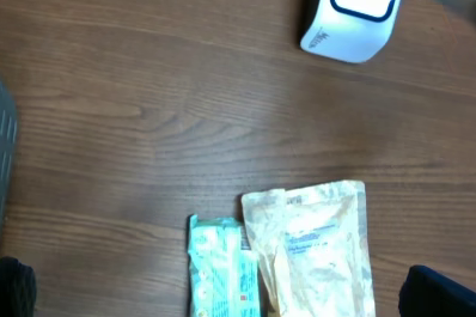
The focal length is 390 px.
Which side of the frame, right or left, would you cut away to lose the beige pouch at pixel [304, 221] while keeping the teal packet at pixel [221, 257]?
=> right
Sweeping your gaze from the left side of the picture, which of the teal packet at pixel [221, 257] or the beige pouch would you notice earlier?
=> the teal packet
